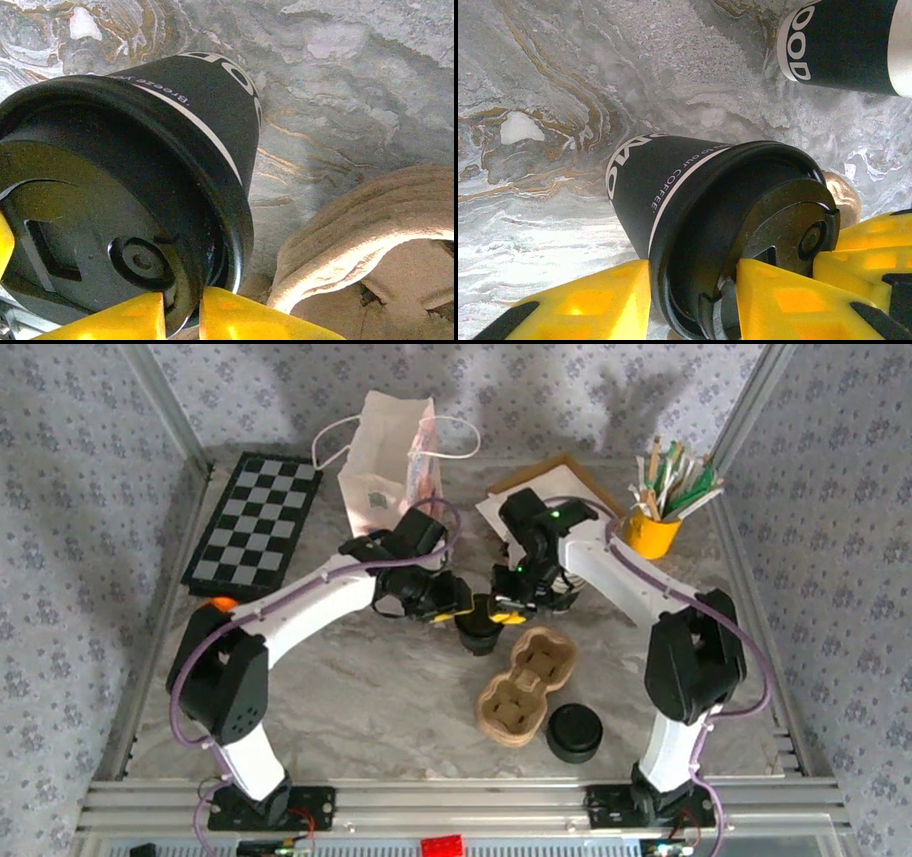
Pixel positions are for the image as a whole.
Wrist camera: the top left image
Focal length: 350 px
* **the carrier @ (390, 229) horizontal offset from tool tip:** 6.6 cm right
* **the carrier @ (390, 229) distance from viewpoint:** 10.9 cm
* **vertical aim offset for the carrier @ (390, 229), gripper frame:** 1.0 cm up
